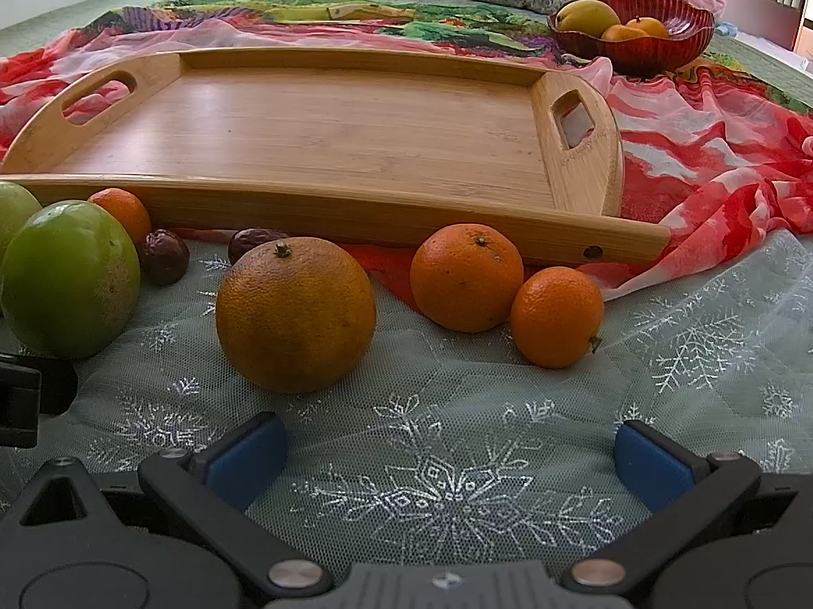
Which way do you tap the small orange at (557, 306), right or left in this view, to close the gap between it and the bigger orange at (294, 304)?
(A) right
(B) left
B
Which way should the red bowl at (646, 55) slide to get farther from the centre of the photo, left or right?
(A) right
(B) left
A
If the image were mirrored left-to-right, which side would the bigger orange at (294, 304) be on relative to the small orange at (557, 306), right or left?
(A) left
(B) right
B
